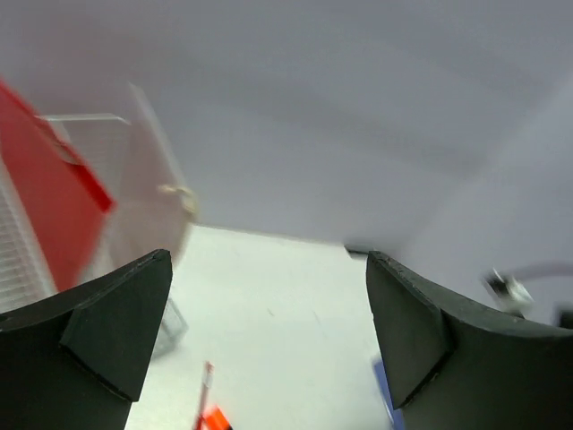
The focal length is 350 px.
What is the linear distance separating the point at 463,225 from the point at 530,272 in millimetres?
183

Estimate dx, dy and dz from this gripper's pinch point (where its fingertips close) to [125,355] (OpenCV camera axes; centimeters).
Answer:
(-4.2, 2.5, -4.2)

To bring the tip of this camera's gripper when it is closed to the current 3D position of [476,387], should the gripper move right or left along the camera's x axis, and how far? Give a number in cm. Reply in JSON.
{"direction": "right", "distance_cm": 4.2}

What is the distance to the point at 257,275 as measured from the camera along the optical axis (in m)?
0.774

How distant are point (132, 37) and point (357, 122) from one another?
1.382 ft

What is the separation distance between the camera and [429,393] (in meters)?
0.085

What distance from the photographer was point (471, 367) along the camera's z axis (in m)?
0.066

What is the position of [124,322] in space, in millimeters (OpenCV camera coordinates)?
(-47, 31, 106)

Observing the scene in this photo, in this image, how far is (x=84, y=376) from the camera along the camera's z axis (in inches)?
3.38

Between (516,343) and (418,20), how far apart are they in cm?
64.2

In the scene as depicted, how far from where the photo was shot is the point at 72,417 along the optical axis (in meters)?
0.084

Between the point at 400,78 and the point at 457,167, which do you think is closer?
the point at 400,78

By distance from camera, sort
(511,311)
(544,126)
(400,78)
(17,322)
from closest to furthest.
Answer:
1. (17,322)
2. (511,311)
3. (400,78)
4. (544,126)

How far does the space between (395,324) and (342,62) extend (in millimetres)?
570

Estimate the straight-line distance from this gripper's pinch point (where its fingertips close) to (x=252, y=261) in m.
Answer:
0.654

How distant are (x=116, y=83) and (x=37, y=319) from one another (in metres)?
0.560

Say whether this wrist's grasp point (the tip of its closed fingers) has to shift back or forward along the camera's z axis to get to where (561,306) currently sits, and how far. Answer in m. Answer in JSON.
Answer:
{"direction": "forward", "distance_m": 0.202}

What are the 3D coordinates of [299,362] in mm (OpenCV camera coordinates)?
(38, 276, 673)

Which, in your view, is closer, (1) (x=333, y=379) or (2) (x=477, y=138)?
(1) (x=333, y=379)

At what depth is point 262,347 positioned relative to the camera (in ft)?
2.175

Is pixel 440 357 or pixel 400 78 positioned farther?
pixel 400 78

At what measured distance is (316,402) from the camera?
631mm

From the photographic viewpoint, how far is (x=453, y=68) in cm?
64.4

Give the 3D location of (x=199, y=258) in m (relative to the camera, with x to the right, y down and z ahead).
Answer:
(-0.169, 0.084, 0.739)

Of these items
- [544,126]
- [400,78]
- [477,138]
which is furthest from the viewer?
[477,138]

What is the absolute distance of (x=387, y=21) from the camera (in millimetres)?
557

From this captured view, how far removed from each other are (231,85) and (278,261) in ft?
1.352
